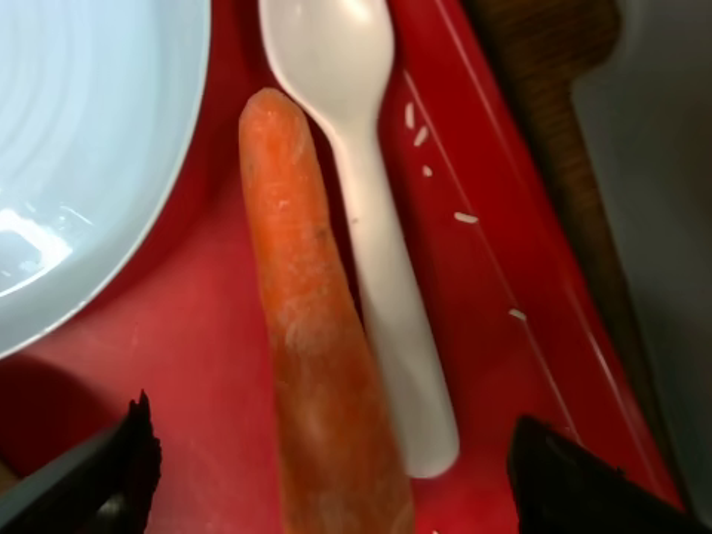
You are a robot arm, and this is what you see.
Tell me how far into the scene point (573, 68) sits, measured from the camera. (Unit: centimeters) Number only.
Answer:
13.7
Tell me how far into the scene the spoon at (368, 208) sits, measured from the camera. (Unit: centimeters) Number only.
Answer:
12.7
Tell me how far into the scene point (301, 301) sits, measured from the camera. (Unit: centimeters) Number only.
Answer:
11.8
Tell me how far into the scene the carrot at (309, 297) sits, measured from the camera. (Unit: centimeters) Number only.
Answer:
11.8
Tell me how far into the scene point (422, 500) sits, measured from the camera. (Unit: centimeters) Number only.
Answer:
15.5
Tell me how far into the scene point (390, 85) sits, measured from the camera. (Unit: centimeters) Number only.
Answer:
13.2
